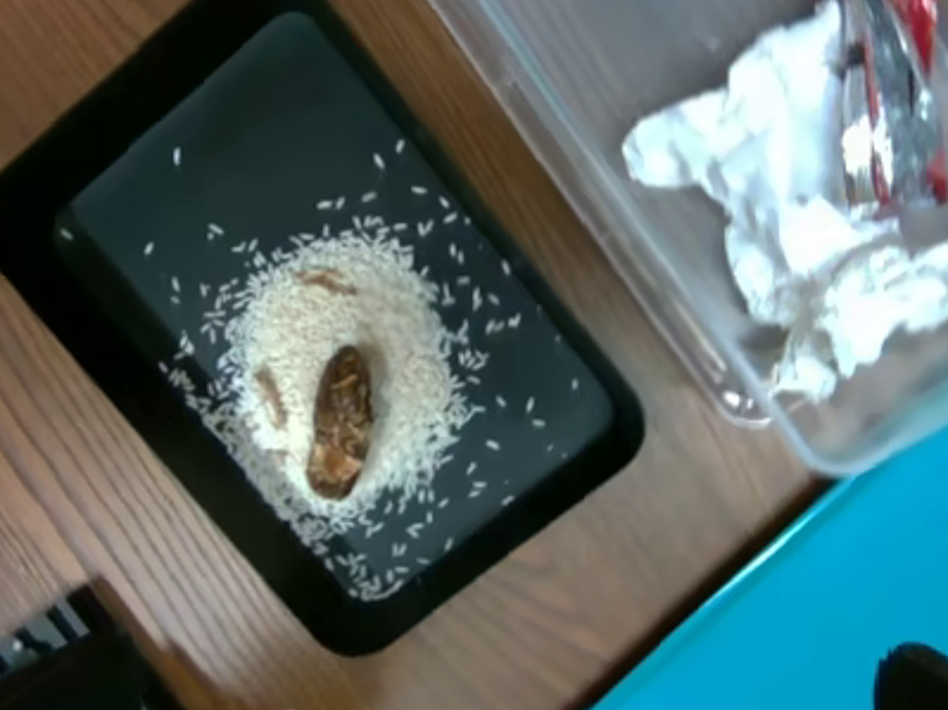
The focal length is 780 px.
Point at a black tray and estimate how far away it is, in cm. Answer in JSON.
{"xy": [248, 124], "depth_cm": 35.7}
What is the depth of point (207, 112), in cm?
35.7
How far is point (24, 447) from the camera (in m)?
0.383
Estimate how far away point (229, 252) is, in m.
0.366
